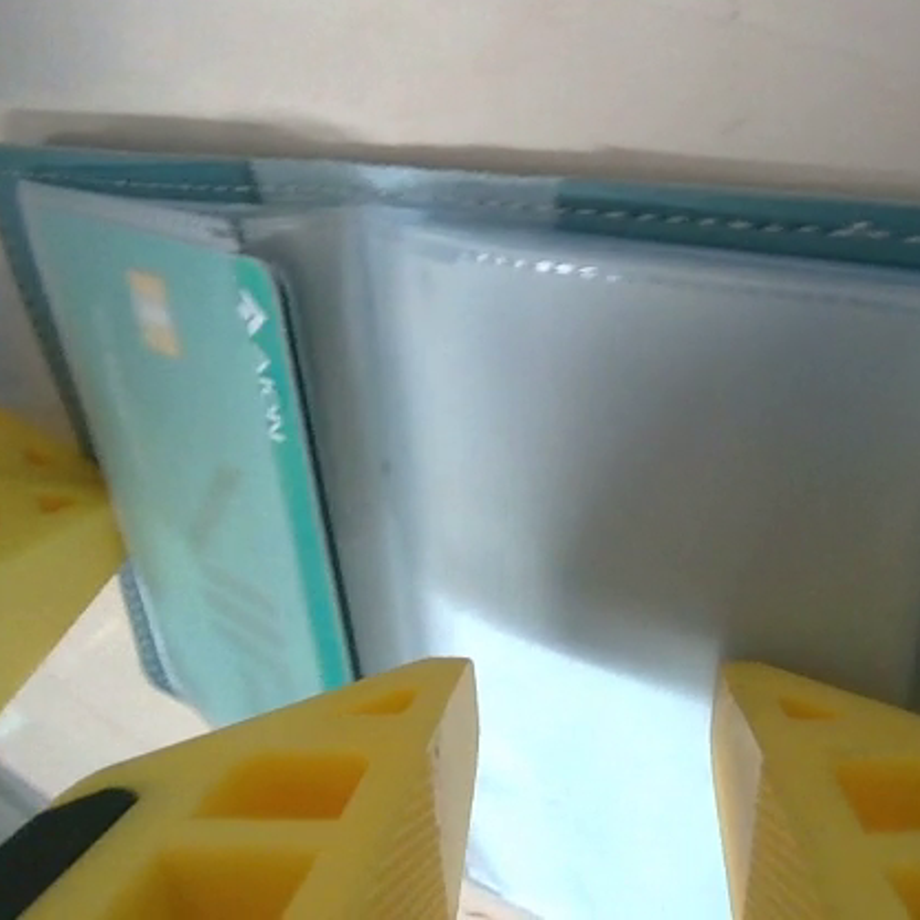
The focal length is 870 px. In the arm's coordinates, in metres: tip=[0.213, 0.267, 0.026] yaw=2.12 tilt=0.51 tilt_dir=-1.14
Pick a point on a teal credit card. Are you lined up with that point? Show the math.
Teal credit card: pixel (170, 318)
Where the gripper would land: (640, 644)
Offset right in the image ≈ -0.060 m
Offset up in the image ≈ 0.034 m
Image right, in the arm's axes = (cos(yaw), sin(yaw)) = (cos(2.12), sin(2.12)) = (-0.522, 0.853)
Image up, in the arm's axes = (-sin(yaw), cos(yaw)) = (-0.853, -0.522)
Move = offset right × image right + offset up × image up = -0.060 × (-0.522, 0.853) + 0.034 × (-0.853, -0.522) = (0.002, -0.069) m
Goal = tip + move = (0.213, 0.267) + (0.002, -0.069) = (0.215, 0.198) m
Length of the move = √(0.002² + (-0.069)²) = 0.069 m
Lined up (within 0.02 m)? 0.069 ≥ 0.02, so no
